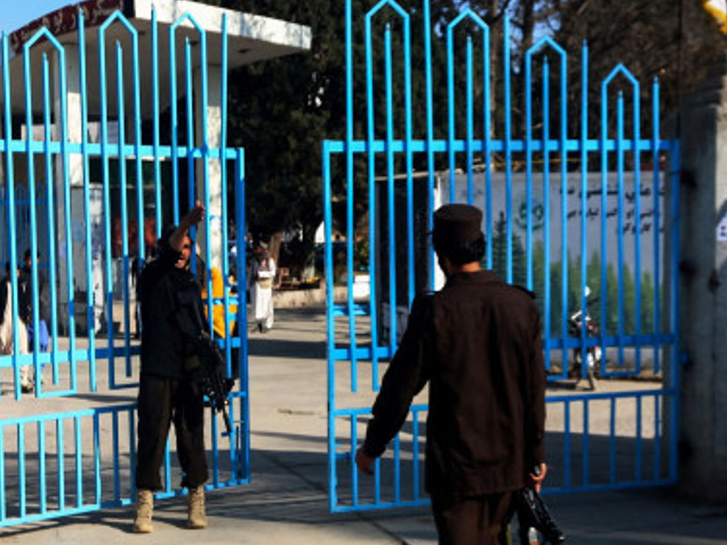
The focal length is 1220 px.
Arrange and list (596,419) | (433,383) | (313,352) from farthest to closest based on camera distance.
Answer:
1. (313,352)
2. (596,419)
3. (433,383)

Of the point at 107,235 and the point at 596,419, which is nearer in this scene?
the point at 107,235

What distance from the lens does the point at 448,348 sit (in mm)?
4276

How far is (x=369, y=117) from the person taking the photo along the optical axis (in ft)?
22.5

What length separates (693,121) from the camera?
24.9ft

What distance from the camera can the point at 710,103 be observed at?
296 inches

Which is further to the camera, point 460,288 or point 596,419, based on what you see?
point 596,419

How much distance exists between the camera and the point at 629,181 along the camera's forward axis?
43.2 feet

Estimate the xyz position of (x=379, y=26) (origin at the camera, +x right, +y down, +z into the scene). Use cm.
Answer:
(37, -560, 2819)

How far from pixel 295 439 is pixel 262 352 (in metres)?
7.59

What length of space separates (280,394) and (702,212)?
674cm

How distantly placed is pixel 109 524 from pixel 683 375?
12.1ft

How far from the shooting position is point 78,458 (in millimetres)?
6733

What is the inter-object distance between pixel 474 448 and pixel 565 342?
125 inches

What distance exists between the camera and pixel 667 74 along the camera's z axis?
28.2m

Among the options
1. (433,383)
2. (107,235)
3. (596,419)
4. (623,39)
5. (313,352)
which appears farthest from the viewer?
(623,39)

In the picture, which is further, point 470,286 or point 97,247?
point 97,247

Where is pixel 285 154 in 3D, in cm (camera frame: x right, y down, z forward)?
(-173, -265, 2772)

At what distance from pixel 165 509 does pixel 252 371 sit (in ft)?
25.8

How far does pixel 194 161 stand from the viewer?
7590mm

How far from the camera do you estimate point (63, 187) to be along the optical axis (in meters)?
7.05

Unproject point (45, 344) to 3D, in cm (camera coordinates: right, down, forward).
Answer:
(-372, 85, 1442)

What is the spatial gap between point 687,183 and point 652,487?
2.06 m
